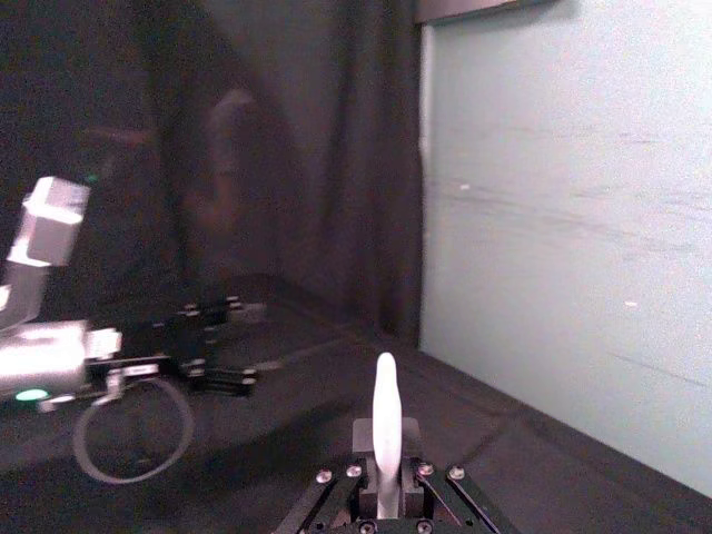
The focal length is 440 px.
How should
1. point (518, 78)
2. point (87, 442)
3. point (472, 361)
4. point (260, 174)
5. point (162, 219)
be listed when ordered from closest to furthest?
point (87, 442)
point (518, 78)
point (162, 219)
point (260, 174)
point (472, 361)

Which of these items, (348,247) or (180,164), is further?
(348,247)

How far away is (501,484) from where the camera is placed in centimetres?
38.1

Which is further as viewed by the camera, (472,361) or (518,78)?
(472,361)

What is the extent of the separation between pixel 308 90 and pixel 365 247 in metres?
0.330

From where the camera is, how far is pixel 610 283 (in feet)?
2.226

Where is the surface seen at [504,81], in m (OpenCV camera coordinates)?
(0.253, -0.316, 0.740)

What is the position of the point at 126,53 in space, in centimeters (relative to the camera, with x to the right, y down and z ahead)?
(-35.0, -32.7, 66.2)

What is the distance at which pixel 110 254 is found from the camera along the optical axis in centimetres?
74.4

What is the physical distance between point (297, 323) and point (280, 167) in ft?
1.066

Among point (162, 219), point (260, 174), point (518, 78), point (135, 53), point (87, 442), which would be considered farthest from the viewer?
point (260, 174)

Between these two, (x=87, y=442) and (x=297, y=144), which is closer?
(x=87, y=442)

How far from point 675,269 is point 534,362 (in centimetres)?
28.8

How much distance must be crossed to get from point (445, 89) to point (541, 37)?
19.6 centimetres

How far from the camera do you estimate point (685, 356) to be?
2.036ft

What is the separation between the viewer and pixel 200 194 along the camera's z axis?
2.606 feet

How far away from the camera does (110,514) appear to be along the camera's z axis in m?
0.357

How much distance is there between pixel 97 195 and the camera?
706mm

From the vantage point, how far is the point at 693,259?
0.590 m

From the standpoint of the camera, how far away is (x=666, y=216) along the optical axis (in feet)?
1.979

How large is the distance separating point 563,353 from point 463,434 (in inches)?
16.19

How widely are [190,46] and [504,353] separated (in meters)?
0.783

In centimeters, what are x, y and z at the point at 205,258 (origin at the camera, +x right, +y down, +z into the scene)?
(-28.8, -1.7, 84.0)
